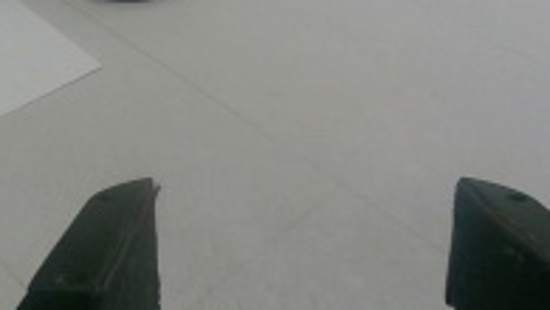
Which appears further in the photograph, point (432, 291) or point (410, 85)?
point (410, 85)

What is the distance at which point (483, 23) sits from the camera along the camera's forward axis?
0.875 ft

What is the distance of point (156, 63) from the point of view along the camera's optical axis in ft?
0.775

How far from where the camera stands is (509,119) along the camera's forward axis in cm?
22.1

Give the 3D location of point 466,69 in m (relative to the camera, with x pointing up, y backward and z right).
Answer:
(0.033, -0.242, 0.074)

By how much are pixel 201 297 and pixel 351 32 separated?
13.9 centimetres

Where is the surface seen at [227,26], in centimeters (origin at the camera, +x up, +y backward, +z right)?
(5.3, -25.6, -2.0)

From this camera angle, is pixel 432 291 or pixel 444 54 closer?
pixel 432 291

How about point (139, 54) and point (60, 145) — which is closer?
point (60, 145)

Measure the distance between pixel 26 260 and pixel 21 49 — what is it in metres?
0.106

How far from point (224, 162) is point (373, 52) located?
0.279ft

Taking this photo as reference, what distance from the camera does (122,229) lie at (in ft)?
0.270

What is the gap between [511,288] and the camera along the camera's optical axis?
0.082m

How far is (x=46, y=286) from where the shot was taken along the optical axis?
6.9 cm

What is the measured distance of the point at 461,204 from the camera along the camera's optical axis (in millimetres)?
95

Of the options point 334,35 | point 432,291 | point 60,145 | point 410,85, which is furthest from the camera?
point 334,35

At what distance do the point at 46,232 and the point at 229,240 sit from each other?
53 mm

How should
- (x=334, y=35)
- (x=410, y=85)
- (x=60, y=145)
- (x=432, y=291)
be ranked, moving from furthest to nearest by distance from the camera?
(x=334, y=35) → (x=410, y=85) → (x=60, y=145) → (x=432, y=291)

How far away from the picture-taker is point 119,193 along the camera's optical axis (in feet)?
0.309

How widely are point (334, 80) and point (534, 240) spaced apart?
15.9 cm

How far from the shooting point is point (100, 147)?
0.201m

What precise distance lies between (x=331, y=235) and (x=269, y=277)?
0.024 metres

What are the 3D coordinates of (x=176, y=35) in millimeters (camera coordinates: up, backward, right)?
(48, -250, -40)
